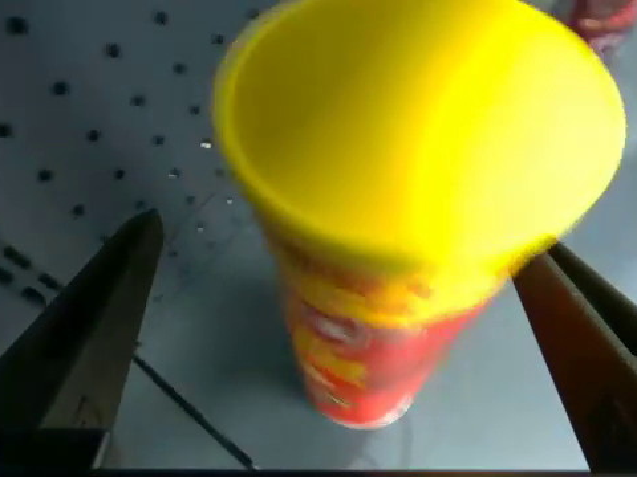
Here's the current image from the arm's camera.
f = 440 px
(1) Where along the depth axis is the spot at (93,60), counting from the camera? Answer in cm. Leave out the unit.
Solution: 17.1
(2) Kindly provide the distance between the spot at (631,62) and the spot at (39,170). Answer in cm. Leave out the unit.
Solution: 45.2
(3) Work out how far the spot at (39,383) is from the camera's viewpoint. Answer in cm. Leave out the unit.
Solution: 7.1
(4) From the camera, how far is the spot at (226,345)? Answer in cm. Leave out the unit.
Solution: 26.8
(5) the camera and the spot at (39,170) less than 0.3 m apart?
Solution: Yes
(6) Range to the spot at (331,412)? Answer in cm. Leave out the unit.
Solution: 22.4
